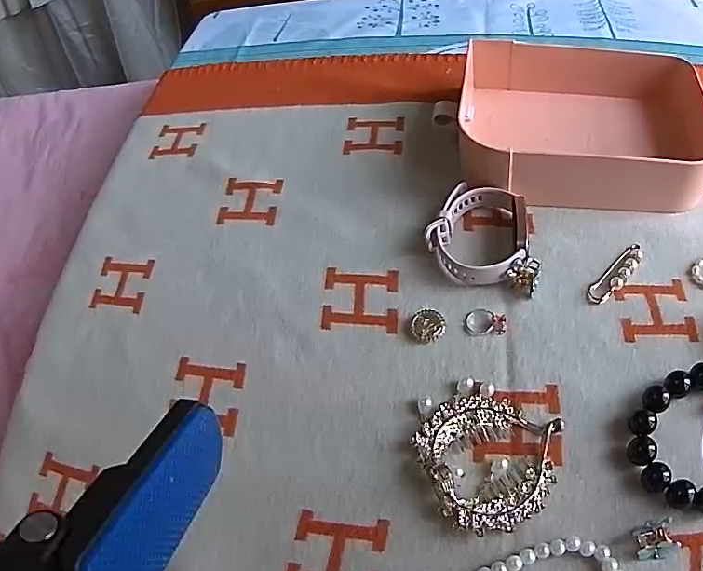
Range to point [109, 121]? 73.5 cm
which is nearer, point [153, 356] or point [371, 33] point [153, 356]
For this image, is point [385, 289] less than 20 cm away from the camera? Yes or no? no
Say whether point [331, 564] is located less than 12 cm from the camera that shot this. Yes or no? no
